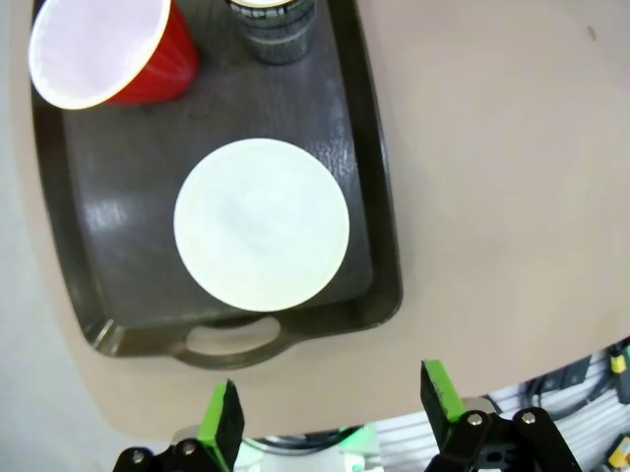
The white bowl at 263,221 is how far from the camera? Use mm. 227
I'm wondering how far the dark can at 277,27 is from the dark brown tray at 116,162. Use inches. 7.2
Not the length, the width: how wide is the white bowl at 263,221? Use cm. 11.3
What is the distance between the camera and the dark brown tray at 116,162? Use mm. 264
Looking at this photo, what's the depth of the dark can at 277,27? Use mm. 169
